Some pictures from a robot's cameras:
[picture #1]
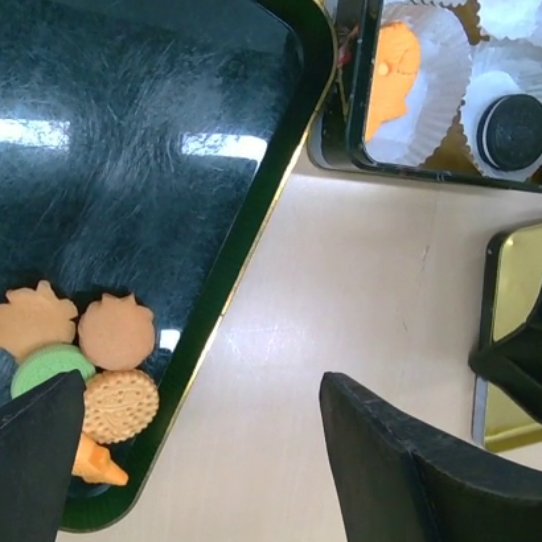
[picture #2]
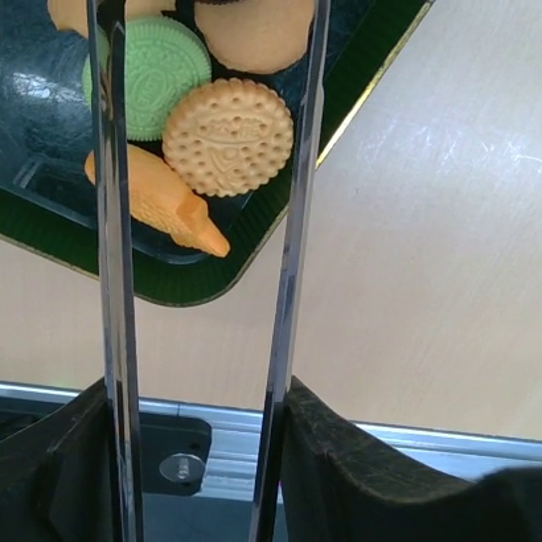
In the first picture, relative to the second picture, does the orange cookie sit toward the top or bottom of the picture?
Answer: Bottom
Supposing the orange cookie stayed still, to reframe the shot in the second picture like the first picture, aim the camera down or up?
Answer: Up
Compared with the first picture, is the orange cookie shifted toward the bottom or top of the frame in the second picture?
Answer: Top
